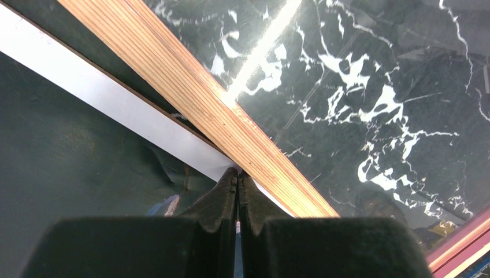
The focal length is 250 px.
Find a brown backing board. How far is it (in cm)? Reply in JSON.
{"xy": [121, 20], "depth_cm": 9.8}
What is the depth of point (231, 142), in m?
0.13
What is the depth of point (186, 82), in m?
0.11
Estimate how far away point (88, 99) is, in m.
0.11
